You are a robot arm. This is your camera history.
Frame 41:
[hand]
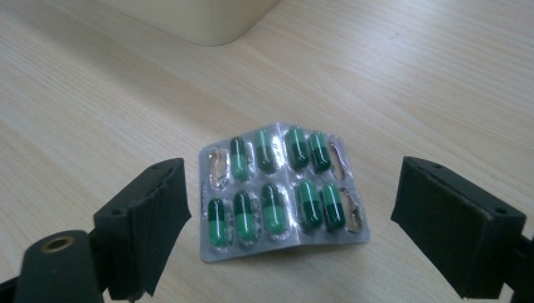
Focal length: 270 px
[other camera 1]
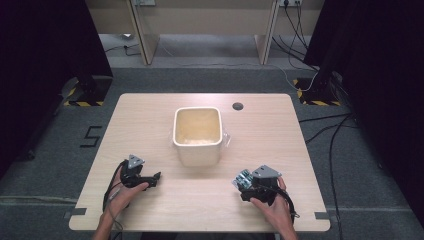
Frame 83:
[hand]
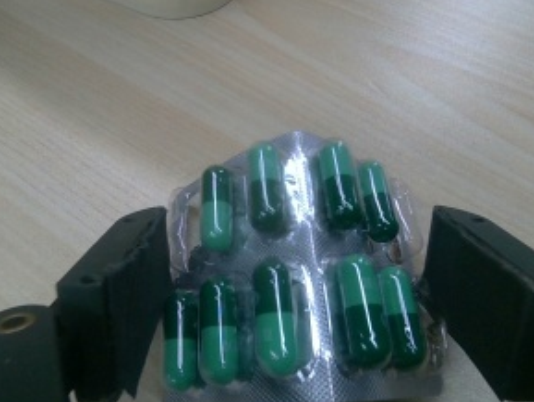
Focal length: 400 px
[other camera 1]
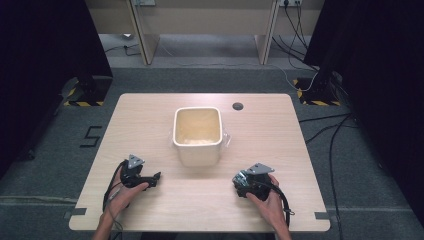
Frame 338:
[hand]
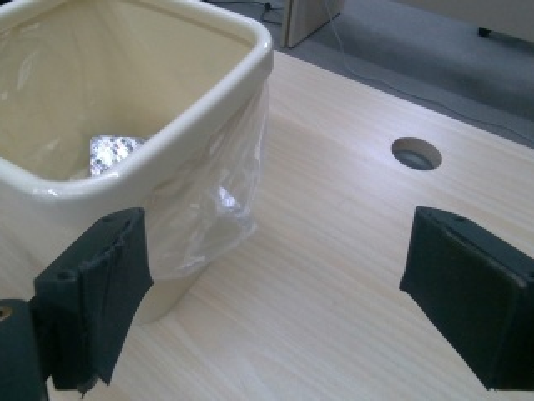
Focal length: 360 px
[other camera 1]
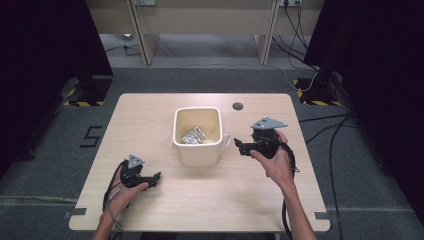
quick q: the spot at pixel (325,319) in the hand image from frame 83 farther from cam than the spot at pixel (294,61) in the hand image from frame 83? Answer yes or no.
No

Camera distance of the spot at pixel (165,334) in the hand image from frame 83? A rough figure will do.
~78 millimetres

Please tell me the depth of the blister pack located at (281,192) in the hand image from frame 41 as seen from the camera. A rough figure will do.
~116 millimetres

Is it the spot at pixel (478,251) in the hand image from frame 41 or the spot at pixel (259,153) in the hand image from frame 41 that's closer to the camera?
The spot at pixel (478,251) in the hand image from frame 41

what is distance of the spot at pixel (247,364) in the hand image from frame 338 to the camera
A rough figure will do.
~233 millimetres

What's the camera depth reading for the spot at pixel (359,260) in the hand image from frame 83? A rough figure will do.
~79 millimetres

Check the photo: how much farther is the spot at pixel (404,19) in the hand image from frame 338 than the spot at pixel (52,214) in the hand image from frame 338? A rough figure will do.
~1884 millimetres

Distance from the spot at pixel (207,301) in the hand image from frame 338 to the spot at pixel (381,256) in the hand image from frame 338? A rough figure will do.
~141 millimetres

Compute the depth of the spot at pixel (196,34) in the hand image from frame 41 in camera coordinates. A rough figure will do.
~179 millimetres

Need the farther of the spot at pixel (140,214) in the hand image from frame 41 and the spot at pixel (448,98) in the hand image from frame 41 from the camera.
The spot at pixel (448,98) in the hand image from frame 41

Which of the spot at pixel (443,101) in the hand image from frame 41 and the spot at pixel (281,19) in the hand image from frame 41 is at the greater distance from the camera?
The spot at pixel (281,19) in the hand image from frame 41

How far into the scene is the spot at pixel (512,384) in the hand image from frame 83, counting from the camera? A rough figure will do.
~67 millimetres

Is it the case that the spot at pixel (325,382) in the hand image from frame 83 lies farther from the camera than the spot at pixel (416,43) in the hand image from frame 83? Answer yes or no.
No

